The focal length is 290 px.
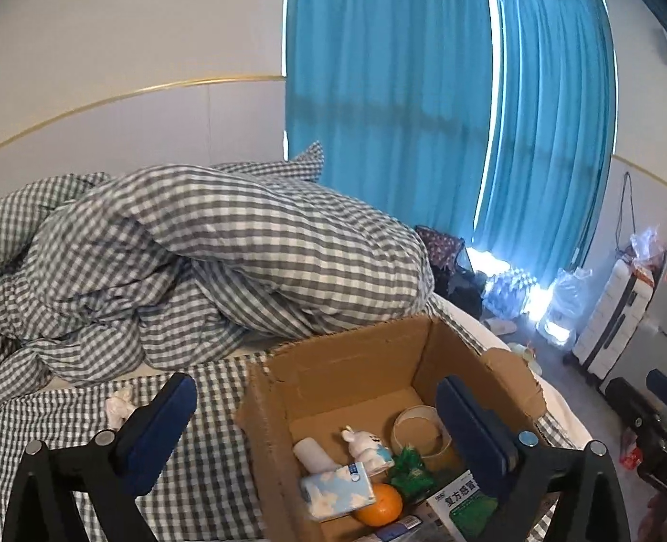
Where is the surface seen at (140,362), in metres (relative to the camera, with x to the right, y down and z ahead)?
(-0.371, 0.172, 0.459)

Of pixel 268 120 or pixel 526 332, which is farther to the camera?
pixel 526 332

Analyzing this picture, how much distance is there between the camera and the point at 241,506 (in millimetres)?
266

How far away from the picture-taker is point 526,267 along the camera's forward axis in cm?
190.4

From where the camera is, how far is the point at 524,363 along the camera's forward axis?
28.1cm

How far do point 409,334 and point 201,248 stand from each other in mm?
298

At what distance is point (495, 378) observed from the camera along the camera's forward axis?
28.0cm

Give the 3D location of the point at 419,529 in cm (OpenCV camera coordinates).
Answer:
(9.5, 26.2, 20.6)

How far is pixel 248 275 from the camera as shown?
0.360 m

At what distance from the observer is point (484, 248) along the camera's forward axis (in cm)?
222.5

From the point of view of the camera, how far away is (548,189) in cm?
158.4

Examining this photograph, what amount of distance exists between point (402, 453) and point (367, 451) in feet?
0.168

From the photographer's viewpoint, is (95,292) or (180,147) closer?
(95,292)

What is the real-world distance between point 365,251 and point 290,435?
266 mm

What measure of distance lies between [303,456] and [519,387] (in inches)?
10.61

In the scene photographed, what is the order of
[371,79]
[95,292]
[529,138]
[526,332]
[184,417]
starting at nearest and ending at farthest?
[184,417] → [95,292] → [371,79] → [526,332] → [529,138]

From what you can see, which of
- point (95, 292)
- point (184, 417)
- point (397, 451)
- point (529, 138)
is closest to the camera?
point (184, 417)

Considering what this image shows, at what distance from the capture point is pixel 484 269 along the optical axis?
6.680 feet

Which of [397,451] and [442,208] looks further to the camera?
[442,208]

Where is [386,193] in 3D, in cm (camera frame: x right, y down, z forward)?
(32.6, -47.4, 174.5)

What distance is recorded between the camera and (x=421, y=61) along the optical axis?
137.3 cm

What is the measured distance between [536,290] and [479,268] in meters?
0.509

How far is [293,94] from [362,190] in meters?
0.674
